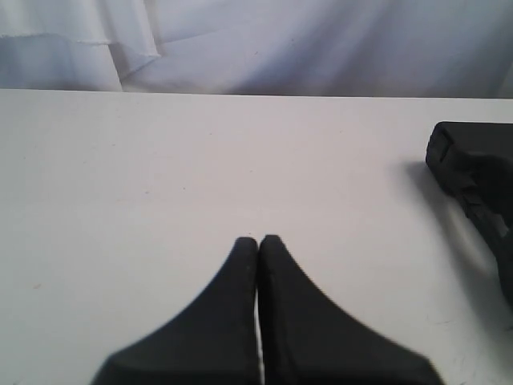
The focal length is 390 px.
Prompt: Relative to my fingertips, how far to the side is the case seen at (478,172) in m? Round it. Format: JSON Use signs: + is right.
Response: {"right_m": 0.23}

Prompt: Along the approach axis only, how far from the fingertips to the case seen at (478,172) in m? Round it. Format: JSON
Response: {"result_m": 0.28}

